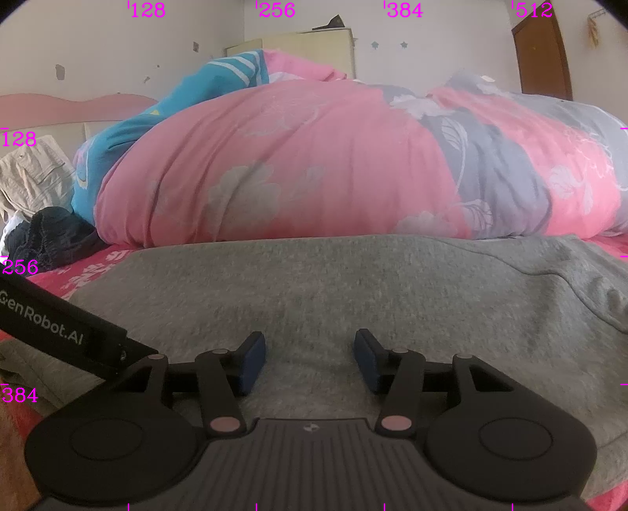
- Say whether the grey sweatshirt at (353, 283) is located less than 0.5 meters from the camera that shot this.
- Yes.
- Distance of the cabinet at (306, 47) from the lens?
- 1.748 meters.
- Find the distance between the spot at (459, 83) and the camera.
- 0.548 meters.
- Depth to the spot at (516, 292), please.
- 0.162 meters.
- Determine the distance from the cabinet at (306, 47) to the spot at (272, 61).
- 1.899 meters.
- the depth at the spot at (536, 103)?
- 0.398 meters.
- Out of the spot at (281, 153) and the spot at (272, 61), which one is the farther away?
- The spot at (272, 61).
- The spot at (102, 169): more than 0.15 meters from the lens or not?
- Yes.
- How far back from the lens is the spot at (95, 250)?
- 0.417 meters.
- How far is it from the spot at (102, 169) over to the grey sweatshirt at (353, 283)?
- 0.381 meters.
